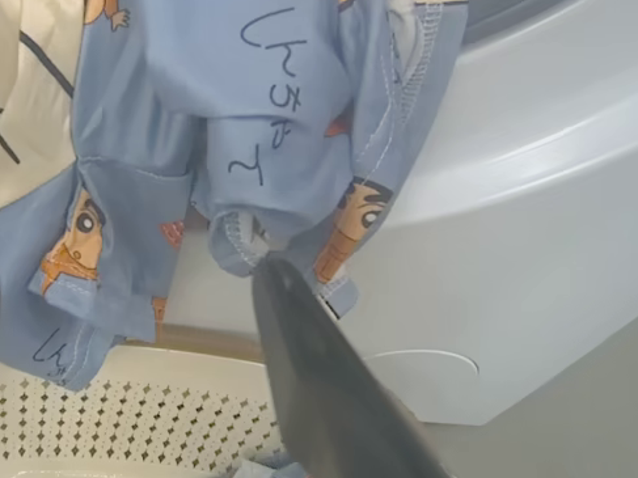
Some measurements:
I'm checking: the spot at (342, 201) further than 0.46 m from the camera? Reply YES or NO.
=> NO
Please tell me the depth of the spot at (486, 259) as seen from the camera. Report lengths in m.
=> 0.356 m
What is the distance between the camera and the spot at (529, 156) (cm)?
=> 30.3 cm
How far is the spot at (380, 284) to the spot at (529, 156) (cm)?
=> 10.1 cm
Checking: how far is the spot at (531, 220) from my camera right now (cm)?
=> 33.3 cm
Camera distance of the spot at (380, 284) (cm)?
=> 36.2 cm
